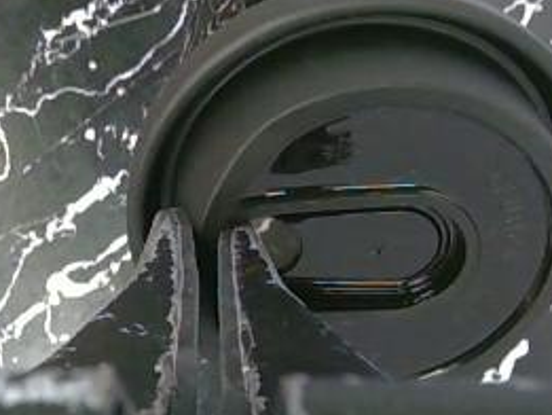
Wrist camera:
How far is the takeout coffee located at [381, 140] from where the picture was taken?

13 cm

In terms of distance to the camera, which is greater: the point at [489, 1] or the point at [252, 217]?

The point at [489, 1]

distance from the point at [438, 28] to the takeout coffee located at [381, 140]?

2 cm

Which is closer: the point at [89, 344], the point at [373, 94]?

The point at [89, 344]

